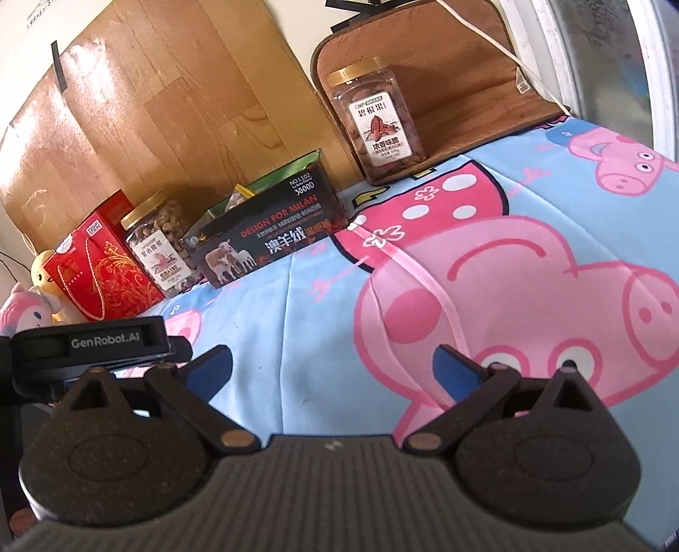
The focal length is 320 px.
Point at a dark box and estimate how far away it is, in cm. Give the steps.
Location: (296, 209)
Edge pixels: (251, 197), (280, 258)
Apparent span = sqrt((280 - 251)^2 + (258 - 197)^2) = 68 px
Actual span ≈ 7.9 cm
Depth = focal length * actual span / apparent span = 320 * 7.9 / 68 = 37.2 cm
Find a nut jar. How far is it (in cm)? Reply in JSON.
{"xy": [368, 102], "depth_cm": 36.4}
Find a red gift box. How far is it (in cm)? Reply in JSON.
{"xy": [93, 267], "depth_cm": 42.3}
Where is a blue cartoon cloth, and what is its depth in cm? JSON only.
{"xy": [529, 254], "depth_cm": 19.4}
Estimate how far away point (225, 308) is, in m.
0.34
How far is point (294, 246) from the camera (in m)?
0.37
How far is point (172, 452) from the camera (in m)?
0.05
